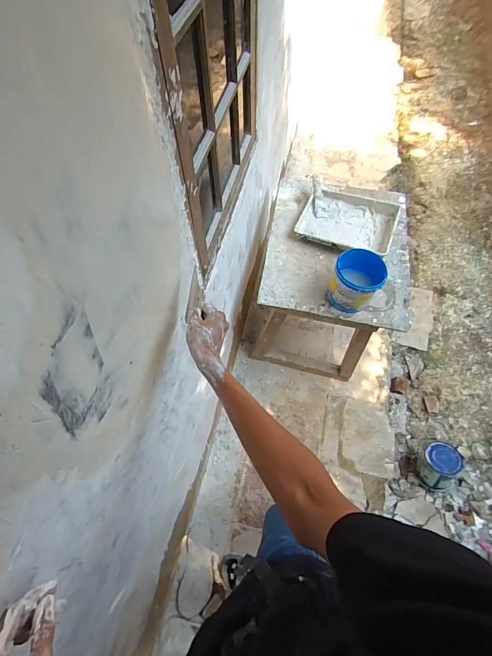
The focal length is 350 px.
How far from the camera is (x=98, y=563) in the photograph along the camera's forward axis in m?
0.606

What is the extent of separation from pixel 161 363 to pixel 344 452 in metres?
1.079

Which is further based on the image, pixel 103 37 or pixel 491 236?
pixel 491 236

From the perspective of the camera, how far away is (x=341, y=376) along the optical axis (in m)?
1.617

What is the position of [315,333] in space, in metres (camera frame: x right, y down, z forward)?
(0.350, 0.025, 1.761)

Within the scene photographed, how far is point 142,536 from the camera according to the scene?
826mm

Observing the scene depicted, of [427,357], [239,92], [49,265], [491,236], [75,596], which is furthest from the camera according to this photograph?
[491,236]

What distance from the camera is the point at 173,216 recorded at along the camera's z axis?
0.636 m

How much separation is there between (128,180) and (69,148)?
0.403 feet

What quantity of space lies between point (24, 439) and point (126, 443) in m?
0.275

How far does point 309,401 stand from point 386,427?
35.5 centimetres

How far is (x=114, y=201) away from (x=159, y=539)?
0.931 meters

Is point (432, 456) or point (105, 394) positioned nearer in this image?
point (105, 394)

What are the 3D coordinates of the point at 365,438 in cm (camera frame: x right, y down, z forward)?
(53.1, 49.1, 155.7)

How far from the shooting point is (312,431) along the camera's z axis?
1551mm

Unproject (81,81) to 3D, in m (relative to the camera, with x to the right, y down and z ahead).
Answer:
(-0.157, -0.235, 0.332)

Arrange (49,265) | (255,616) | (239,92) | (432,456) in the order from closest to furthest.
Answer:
(49,265), (255,616), (239,92), (432,456)

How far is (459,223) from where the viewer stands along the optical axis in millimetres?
2392

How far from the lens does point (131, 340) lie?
0.560 meters

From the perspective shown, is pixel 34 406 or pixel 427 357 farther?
pixel 427 357

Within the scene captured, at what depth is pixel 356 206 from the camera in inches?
56.72

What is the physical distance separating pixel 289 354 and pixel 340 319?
46.5 centimetres

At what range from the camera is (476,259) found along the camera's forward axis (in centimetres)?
226.6
